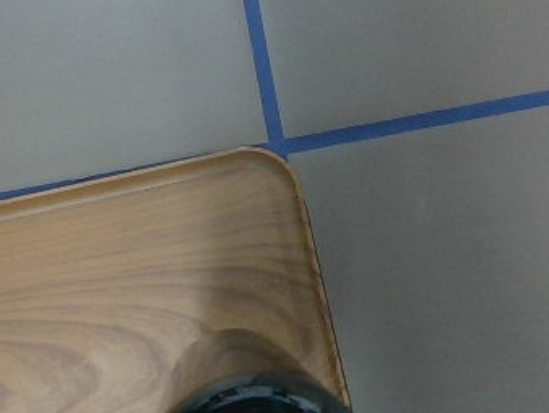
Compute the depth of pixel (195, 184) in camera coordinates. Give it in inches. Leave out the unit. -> 19.1
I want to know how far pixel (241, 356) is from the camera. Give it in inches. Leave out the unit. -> 9.7
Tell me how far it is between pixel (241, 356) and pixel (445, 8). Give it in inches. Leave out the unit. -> 13.5
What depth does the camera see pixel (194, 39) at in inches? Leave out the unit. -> 19.8
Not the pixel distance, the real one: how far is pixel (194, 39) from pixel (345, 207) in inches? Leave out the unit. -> 5.8
